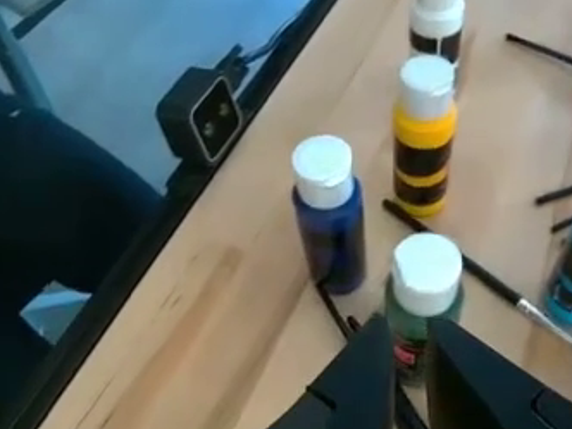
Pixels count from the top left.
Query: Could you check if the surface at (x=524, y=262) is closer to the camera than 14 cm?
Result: No
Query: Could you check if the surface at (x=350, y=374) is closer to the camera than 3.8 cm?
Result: No
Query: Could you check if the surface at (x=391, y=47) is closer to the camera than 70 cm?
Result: Yes
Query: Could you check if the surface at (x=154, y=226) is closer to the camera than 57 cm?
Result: Yes
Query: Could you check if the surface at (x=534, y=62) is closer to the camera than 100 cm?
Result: Yes
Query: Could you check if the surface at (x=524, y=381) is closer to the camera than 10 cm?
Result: Yes
